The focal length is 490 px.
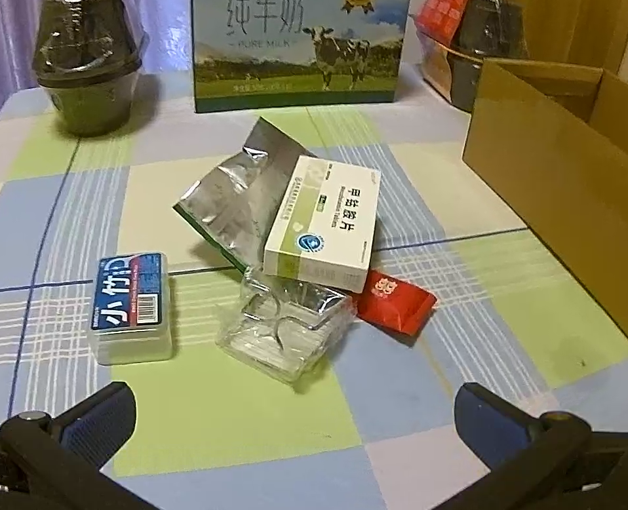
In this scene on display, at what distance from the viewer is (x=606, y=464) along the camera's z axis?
0.256 feet

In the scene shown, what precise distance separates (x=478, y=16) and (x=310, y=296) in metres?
0.472

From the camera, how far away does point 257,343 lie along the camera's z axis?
32.6cm

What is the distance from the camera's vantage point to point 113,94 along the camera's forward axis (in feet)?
1.647

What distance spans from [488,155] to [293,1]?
0.936 ft

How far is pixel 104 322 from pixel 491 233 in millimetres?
349

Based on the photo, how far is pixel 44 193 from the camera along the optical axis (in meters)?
0.442

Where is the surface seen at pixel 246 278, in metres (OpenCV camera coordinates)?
(-0.047, 0.016, 0.337)

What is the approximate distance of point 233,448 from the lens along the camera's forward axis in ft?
0.879

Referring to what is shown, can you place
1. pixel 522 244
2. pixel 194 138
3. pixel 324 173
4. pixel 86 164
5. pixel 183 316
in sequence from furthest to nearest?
pixel 194 138
pixel 86 164
pixel 522 244
pixel 324 173
pixel 183 316

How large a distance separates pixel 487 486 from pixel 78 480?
0.217 ft

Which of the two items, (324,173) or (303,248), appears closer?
(303,248)

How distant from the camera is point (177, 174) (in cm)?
48.1

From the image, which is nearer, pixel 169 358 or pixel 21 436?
pixel 21 436

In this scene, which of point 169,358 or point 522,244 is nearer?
point 169,358

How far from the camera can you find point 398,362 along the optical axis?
328mm

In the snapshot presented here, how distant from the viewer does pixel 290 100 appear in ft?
2.006

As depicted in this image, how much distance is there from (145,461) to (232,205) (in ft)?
0.662

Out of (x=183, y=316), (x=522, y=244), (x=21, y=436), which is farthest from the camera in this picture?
(x=522, y=244)

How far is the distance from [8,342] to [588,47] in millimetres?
1141

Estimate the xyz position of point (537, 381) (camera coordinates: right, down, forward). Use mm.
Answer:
(161, 89, 319)

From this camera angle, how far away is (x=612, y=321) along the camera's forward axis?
36.9cm

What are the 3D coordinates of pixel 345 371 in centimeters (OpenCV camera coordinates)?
(2.1, 7.7, 31.9)
